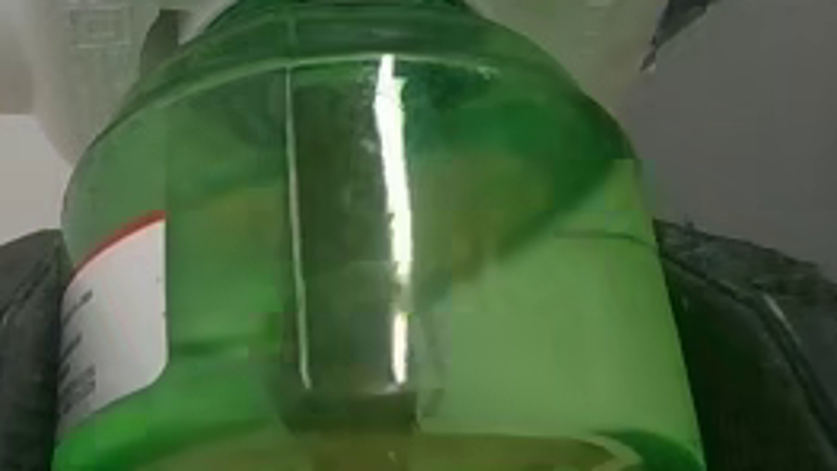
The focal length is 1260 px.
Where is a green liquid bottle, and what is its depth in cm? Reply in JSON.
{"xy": [370, 367], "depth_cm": 6.6}
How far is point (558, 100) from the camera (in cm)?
7.9
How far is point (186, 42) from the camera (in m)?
0.086
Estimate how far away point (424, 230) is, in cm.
7.1
